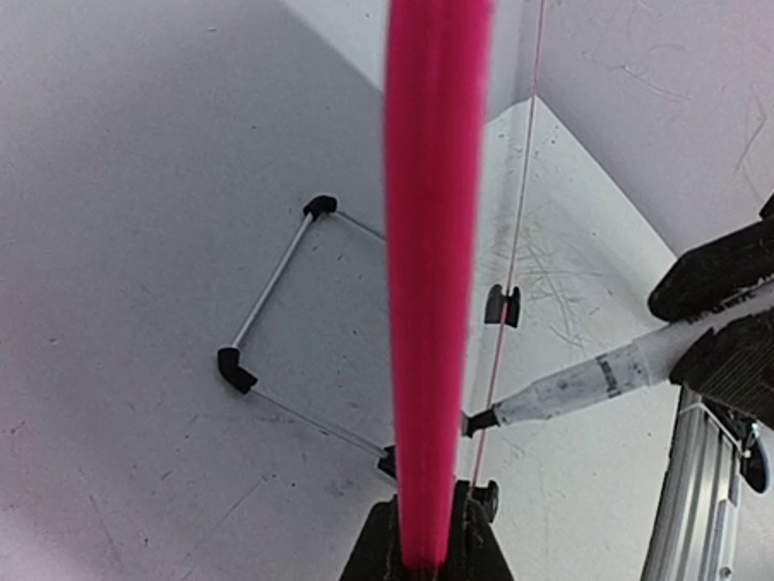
[request] Moving the marker @ (641, 364) the greatest distance sideways to touch a side border, which border, left or right, would it touch?
[reply] Left
[request] If the marker @ (641, 364) swapped spots with whatever lies at the centre of the frame, would the centre item head right or left?
[reply] Right
